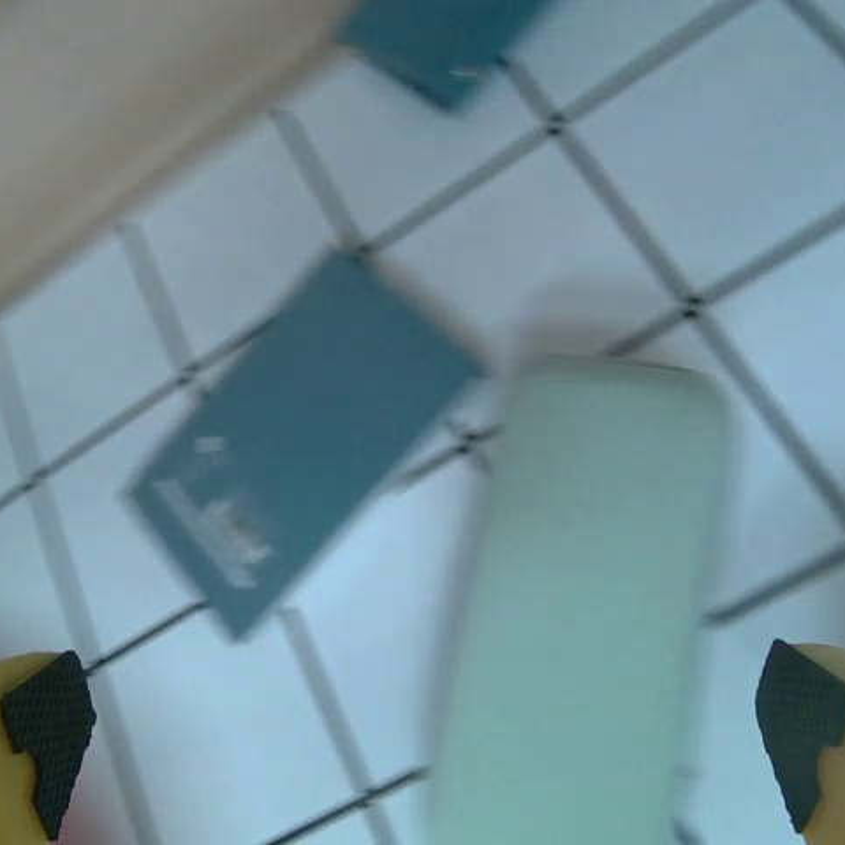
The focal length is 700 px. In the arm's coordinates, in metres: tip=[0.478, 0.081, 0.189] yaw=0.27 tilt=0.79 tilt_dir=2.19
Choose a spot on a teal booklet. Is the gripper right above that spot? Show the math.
Teal booklet: at (301, 467)
Spot straight below the gripper: (563, 646)
Gap right in the image ≈ -0.105 m
Gap up in the image ≈ 0.071 m
Image right, in the arm's axes = (cos(yaw), sin(yaw)) = (cos(0.27), sin(0.27)) = (0.964, 0.267)
Image up, in the arm's axes = (-sin(yaw), cos(yaw)) = (-0.267, 0.964)
Move = gap right × image right + gap up × image up = -0.105 × (0.964, 0.267) + 0.071 × (-0.267, 0.964) = (-0.120, 0.040) m
Goal = tip + move = (0.478, 0.081) + (-0.120, 0.040) = (0.358, 0.121) m
Distance to move = √((-0.120)² + 0.040²) = 0.126 m
Lined up (within 0.02 m)? 0.126 ≥ 0.02, so no
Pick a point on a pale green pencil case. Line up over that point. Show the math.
Pale green pencil case: at (585, 581)
Spot straight below the gripper: (563, 646)
Gap right in the image ≈ 0.008 m
Gap up in the image ≈ 0.020 m
Image right, in the arm's axes = (cos(yaw), sin(yaw)) = (cos(0.27), sin(0.27)) = (0.964, 0.267)
Image up, in the arm's axes = (-sin(yaw), cos(yaw)) = (-0.267, 0.964)
Move = gap right × image right + gap up × image up = 0.008 × (0.964, 0.267) + 0.020 × (-0.267, 0.964) = (0.002, 0.021) m
Goal = tip + move = (0.478, 0.081) + (0.002, 0.021) = (0.480, 0.102) m
Distance to move = √(0.002² + 0.021²) = 0.021 m
Lined up to begin with (within 0.02 m)? 0.021 ≥ 0.02, so no
